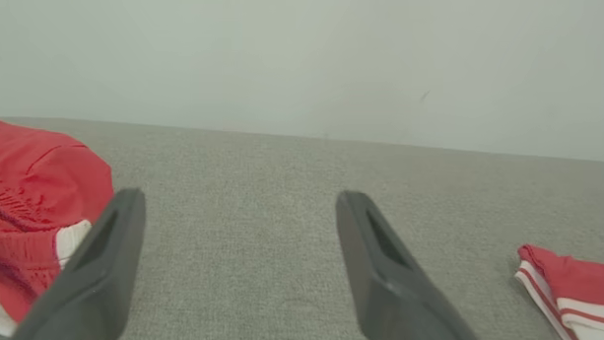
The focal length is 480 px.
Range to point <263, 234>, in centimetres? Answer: Looking through the camera, point <263, 234> is about 31.2 centimetres away.
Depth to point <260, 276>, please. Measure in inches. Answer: From where the picture was taken, point <260, 276> is about 11.0 inches away.
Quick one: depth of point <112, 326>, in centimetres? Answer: From where the picture was taken, point <112, 326> is about 8.0 centimetres away.
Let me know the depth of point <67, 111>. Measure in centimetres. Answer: The distance between the lens and point <67, 111> is 62.3 centimetres.
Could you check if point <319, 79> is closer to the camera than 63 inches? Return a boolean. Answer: True
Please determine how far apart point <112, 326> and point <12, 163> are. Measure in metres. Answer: Straight-line distance, point <112, 326> to point <12, 163>: 0.254 metres.
